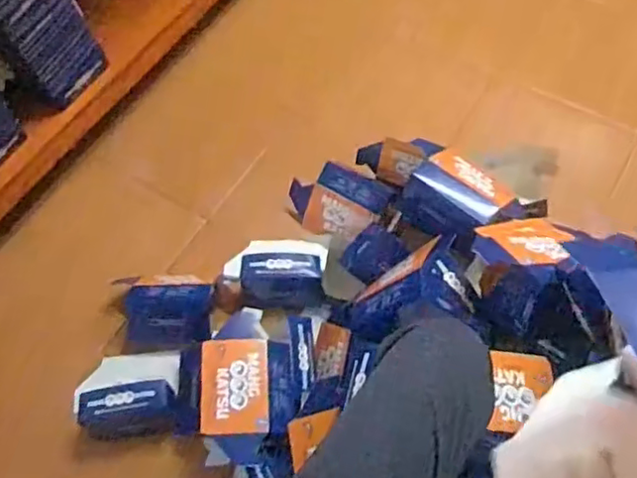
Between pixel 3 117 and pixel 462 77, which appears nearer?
pixel 3 117

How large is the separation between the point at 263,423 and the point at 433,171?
58.9 centimetres

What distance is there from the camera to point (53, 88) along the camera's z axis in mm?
1455

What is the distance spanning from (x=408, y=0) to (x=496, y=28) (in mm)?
277

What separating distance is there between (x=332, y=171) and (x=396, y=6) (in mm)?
707

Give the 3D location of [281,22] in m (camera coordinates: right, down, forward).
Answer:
(-0.105, -0.617, 1.759)

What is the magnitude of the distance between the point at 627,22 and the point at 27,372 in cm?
185.9

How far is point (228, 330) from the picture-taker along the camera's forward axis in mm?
1270

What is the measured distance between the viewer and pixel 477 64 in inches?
71.56

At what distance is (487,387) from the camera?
0.706 m

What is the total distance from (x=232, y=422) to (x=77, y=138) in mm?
845

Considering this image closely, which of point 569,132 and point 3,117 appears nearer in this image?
point 3,117

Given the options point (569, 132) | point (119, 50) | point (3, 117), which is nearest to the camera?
point (3, 117)

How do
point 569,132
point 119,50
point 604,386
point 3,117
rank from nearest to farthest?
point 604,386, point 3,117, point 119,50, point 569,132

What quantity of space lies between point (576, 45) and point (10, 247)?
1641 mm

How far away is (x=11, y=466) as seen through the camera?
53.69 inches

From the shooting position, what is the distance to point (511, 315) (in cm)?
108.9

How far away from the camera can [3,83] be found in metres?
1.350

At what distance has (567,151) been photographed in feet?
5.684

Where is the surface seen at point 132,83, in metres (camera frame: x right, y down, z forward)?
(-0.487, -0.405, 1.601)

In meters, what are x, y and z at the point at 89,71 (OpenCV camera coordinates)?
(-0.566, -0.413, 1.511)

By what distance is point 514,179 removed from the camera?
144.5cm

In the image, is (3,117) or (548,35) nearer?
(3,117)
